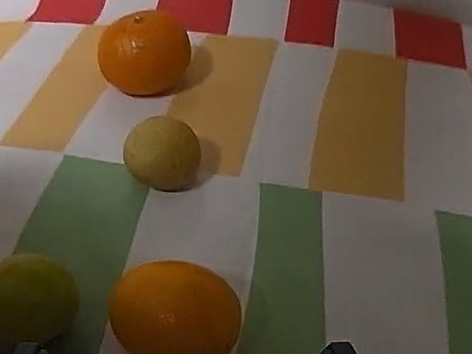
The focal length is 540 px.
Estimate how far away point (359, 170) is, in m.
0.20
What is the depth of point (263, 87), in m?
0.24
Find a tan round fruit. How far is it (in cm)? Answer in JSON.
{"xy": [158, 149], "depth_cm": 18.7}
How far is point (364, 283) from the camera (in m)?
0.17
